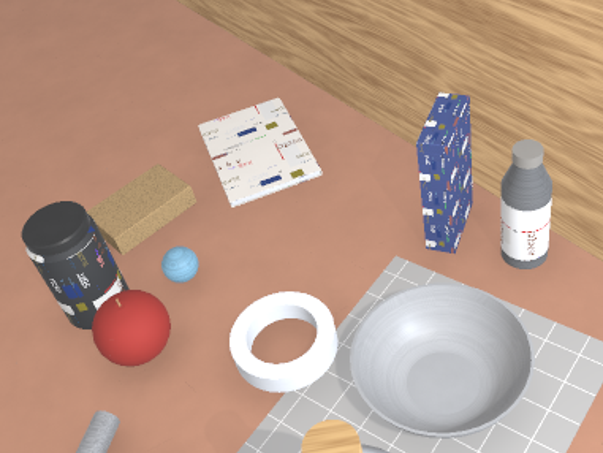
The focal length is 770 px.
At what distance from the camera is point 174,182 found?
1.002m

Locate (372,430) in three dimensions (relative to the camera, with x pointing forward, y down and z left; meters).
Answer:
(0.737, 0.193, -0.068)

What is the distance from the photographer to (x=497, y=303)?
2.463ft

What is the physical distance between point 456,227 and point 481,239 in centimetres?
4.4

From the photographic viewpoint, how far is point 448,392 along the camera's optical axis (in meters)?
0.746

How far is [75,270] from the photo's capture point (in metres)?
0.818

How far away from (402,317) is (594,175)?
54.4 cm

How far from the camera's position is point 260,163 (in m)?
1.032

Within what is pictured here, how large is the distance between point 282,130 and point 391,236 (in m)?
0.257

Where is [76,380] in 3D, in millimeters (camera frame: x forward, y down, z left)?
(844, 166, 242)

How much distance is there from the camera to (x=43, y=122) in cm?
121.0

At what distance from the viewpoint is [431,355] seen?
2.555 ft

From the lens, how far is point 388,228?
3.018ft

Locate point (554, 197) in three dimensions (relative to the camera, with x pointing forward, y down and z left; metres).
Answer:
(1.277, -0.049, -0.425)

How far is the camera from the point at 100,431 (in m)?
0.762
